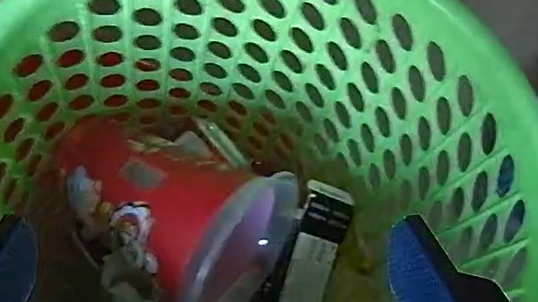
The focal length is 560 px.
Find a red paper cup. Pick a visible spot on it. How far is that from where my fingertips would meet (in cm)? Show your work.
Where the fingertips would meet: at (212, 222), depth ≈ 13.1 cm
Red paper cup: at (196, 220), depth ≈ 24.0 cm
Ahead = object depth − fingertip depth = 24.0 − 13.1 = 10.9 cm
Right of the fingertips ≈ -0.7 cm
Down from the fingertips ≈ 2.9 cm
Total distance = √(ahead² + right² + down²) = √(10.9² + (-0.7)² + 2.9²) = 11.3 cm
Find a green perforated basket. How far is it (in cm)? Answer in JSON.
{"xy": [340, 67], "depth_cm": 31.4}
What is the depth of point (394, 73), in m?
0.290
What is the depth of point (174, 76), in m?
0.330
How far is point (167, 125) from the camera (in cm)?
35.7
